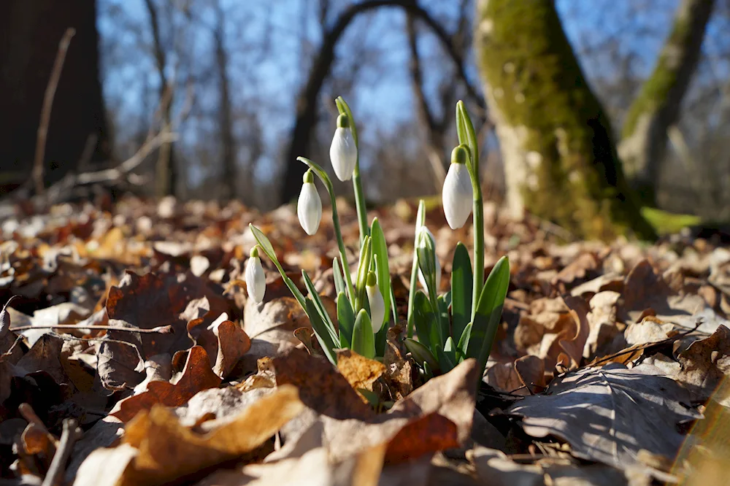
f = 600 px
Tell me how far into the scene the rotting leaf @ x=610, y=413 sits, measured from the camera. Use mm. Roughly is fine. Tell me briefly.
Answer: Maybe 262 millimetres.
I need to know if the flower cluster @ x=371, y=284 is closer than 100 millimetres to the camera. Write 1 for yes and 0 for no.
Answer: 0
Tell me if the curled dry leaf @ x=371, y=430 is nearer to the camera than 200 millimetres. Write 1 for yes and 0 for no.
Answer: 0
